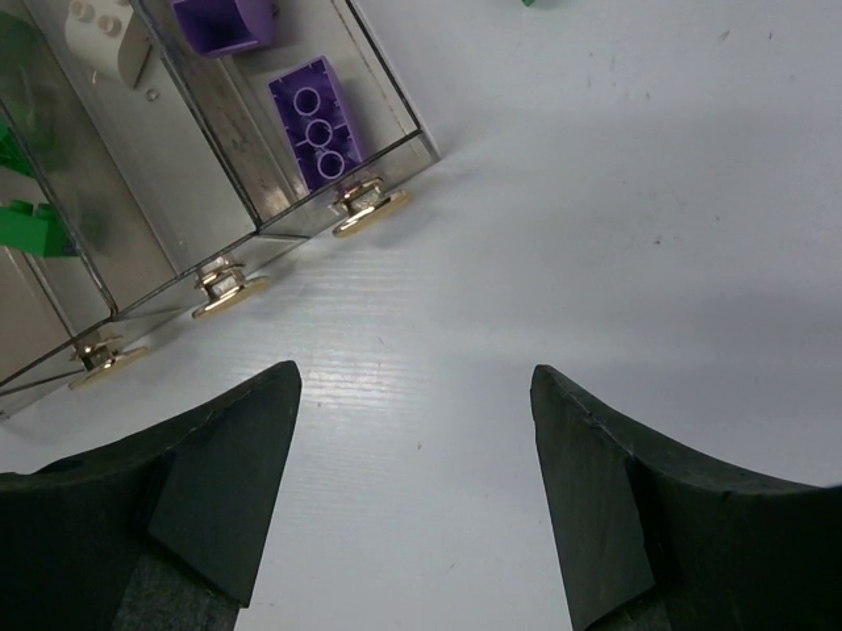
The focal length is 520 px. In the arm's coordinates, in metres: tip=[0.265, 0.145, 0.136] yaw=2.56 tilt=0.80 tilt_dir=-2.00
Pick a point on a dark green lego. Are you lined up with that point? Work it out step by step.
Dark green lego: pixel (30, 229)
Going straight down, the gripper lands at: (463, 327)
Error right in the picture ≈ -0.217 m
Error up in the picture ≈ 0.051 m
Picture right, in the arm's axes = (cos(yaw), sin(yaw)) = (cos(2.56), sin(2.56)) = (-0.836, 0.549)
Picture up, in the arm's axes = (-sin(yaw), cos(yaw)) = (-0.549, -0.836)
Move = error right × picture right + error up × picture up = -0.217 × (-0.836, 0.549) + 0.051 × (-0.549, -0.836) = (0.153, -0.162) m
New position = tip + move = (0.265, 0.145) + (0.153, -0.162) = (0.418, -0.017) m
Distance to move = √(0.153² + (-0.162)²) = 0.223 m
Lined up (within 0.02 m)? 0.223 ≥ 0.02, so no
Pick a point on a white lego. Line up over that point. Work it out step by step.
White lego: pixel (107, 36)
Going straight down, the gripper lands at: (463, 327)
Error right in the picture ≈ -0.177 m
Error up in the picture ≈ 0.148 m
Picture right, in the arm's axes = (cos(yaw), sin(yaw)) = (cos(2.56), sin(2.56)) = (-0.836, 0.549)
Picture up, in the arm's axes = (-sin(yaw), cos(yaw)) = (-0.549, -0.836)
Move = error right × picture right + error up × picture up = -0.177 × (-0.836, 0.549) + 0.148 × (-0.549, -0.836) = (0.067, -0.221) m
New position = tip + move = (0.265, 0.145) + (0.067, -0.221) = (0.332, -0.076) m
Distance to move = √(0.067² + (-0.221)²) = 0.231 m
Already lined up (within 0.02 m)? 0.231 ≥ 0.02, so no
